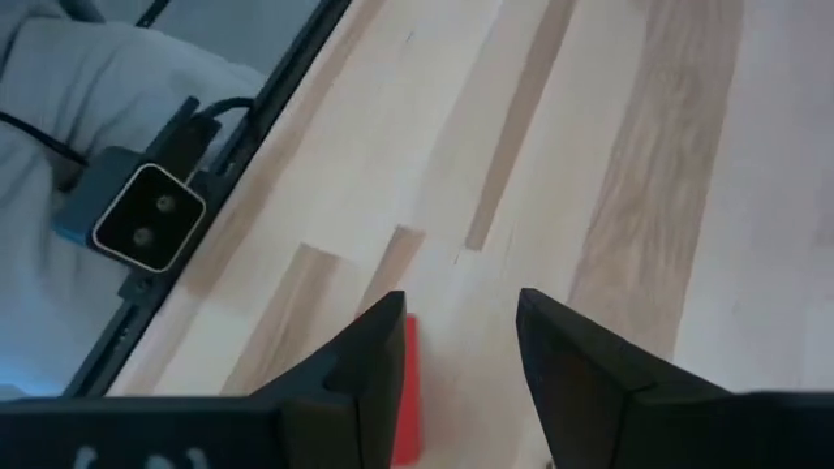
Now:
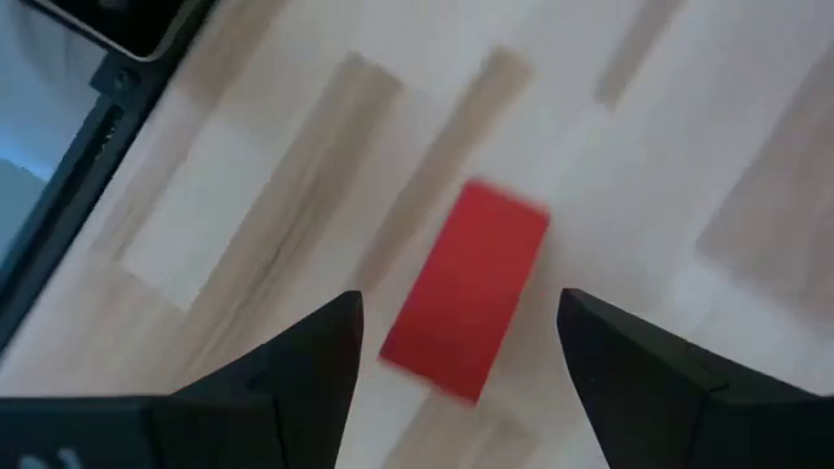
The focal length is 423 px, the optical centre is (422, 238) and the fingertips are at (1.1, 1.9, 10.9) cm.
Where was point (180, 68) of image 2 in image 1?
[183, 273]
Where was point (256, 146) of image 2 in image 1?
[237, 316]
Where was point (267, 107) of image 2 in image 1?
[245, 289]
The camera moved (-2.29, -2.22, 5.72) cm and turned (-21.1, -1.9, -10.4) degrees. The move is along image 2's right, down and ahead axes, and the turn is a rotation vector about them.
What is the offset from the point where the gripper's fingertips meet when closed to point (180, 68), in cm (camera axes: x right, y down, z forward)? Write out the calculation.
In image 1: (183, 273)
Lens distortion: small
With the camera's turn undone = (183, 273) rotated by (21.1, 1.9, 10.4) degrees = (200, 70)
Parallax in x = 200 - 180 = 20 px
Pixels from centre = 200 - 422 = -222 px
Depth = (focal length × move right - pixels from centre × move ahead) / parallax = (423 × (-2.29) - (-222) × 5.72) / 20 = (-968.67 - (-1269.84)) / 20 = 301.17 / 20 = 15.1 cm
Right of the camera ≈ -8.8 cm
Down from the camera ≈ -6.2 cm
From the fingertips = (right, down, depth) - fingertips = (-8.8, -6.2, 15.1) - (1.1, 1.9, 10.9) = (-9.9, -8.1, 4.2) cm
Between the fingers? no
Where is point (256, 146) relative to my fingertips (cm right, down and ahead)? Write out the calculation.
In image 1: (237, 316)
Lens distortion: small
With the camera's turn undone = (237, 316) rotated by (21.1, 1.9, 10.4) degrees = (254, 125)
Parallax in y = 125 - 146 = -21 px
Pixels from centre = 125 - 238 = -113 px
Depth = (focal length × move down - pixels from centre × move ahead) / parallax = (423 × (-2.22) - (-113) × 5.72) / (-21) = (-939.06 - (-646.36)) / (-21) = -292.7 / (-21) = 13.9 cm
Right of the camera = (x - centre x) × depth / focal length = (256 - 422) × 13.9 / 423 = -5.5 cm
Down from the camera = (y - centre y) × depth / focal length = (146 - 238) × 13.9 / 423 = -3.0 cm
From the fingertips = (right, down, depth) - fingertips = (-5.5, -3.0, 13.9) - (1.1, 1.9, 10.9) = (-6.6, -4.9, 3.0) cm
Between the fingers? no
